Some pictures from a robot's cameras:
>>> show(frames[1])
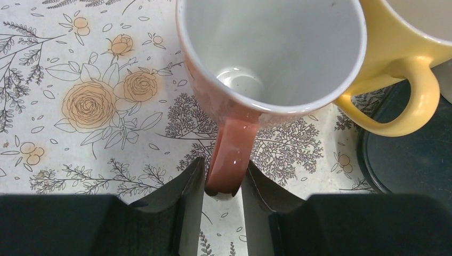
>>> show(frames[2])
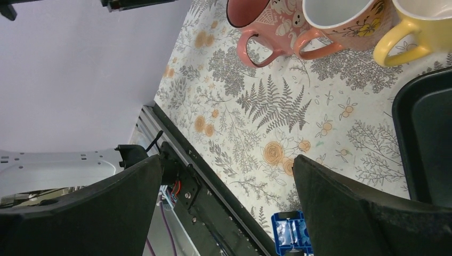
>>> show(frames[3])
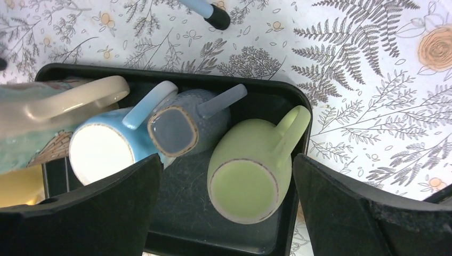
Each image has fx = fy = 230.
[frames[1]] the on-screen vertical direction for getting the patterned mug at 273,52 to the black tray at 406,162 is down
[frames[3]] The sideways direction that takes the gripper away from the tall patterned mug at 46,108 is right.
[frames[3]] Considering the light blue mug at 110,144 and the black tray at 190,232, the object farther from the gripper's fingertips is the black tray.
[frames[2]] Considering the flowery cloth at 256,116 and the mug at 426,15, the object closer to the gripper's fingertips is the mug.
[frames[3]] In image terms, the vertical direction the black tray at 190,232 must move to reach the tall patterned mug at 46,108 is up.
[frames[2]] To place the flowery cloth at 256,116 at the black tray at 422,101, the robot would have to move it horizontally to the right in the image.
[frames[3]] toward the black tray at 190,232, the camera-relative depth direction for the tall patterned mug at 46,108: farther
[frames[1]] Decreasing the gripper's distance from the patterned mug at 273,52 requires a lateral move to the right.
